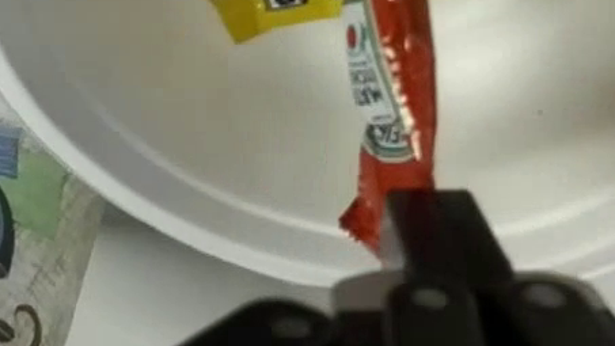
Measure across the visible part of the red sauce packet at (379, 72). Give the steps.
Physical span ≈ 1.5 cm
Edge pixels: (347, 72), (434, 72)
Span in the image = 434 - 347 = 87 px
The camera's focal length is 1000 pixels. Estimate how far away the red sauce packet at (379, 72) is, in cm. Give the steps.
Depth = focal length × physical span / span in the image = 1000 × 1.5 / 87 = 17.2 cm
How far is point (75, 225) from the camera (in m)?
0.31
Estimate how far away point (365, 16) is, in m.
0.18
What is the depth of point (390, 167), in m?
0.17
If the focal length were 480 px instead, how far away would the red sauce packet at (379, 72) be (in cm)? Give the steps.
Depth = focal length × physical span / span in the image = 480 × 1.5 / 87 = 8.3 cm
